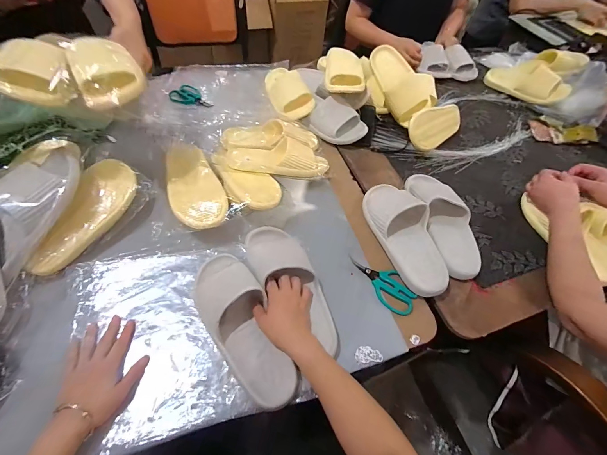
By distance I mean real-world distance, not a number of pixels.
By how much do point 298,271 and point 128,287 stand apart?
31.5cm

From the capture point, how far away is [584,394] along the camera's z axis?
0.592 meters

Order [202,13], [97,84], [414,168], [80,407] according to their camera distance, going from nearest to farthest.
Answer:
[80,407] < [97,84] < [414,168] < [202,13]

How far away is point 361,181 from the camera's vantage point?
29.53 inches

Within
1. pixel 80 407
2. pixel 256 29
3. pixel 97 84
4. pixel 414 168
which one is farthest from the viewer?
pixel 256 29

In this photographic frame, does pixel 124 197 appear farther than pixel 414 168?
No

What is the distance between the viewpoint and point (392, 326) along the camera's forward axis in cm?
54.0

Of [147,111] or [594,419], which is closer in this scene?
[594,419]

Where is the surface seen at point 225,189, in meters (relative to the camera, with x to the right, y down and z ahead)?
(-0.164, -0.081, 0.623)

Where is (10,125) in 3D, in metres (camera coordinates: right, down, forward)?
(-0.567, -0.197, 0.568)

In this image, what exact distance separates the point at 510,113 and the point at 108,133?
124.8 centimetres

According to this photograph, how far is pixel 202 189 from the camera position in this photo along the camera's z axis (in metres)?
0.606

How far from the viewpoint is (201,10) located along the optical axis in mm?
1962

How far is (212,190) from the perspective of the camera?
60.5cm

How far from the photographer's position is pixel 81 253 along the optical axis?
0.558m

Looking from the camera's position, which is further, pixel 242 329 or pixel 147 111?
pixel 147 111

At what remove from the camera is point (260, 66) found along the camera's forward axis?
105.4cm

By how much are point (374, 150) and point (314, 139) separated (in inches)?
6.73

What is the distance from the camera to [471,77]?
108.3 cm

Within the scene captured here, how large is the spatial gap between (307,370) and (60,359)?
1.313 ft

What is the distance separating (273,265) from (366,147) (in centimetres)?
46.3

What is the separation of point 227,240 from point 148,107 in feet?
1.723

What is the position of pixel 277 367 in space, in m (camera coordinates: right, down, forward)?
(-0.042, 0.225, 0.471)
